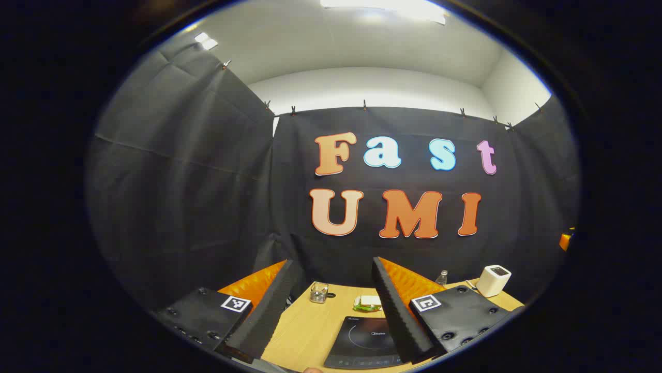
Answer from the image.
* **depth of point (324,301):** 576 millimeters
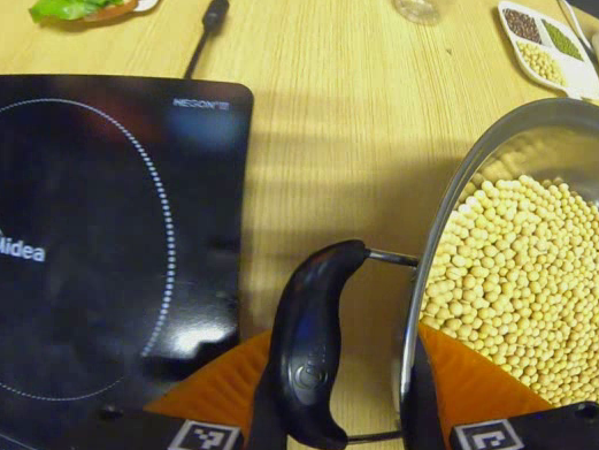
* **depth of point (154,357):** 165 millimeters
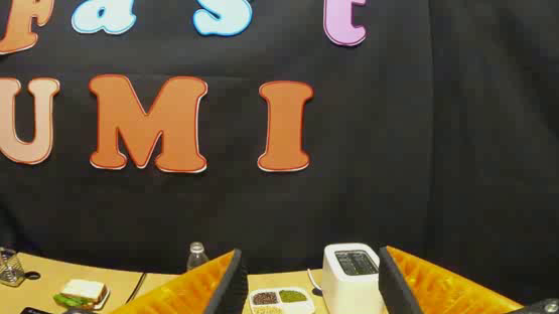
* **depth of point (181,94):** 864 millimeters
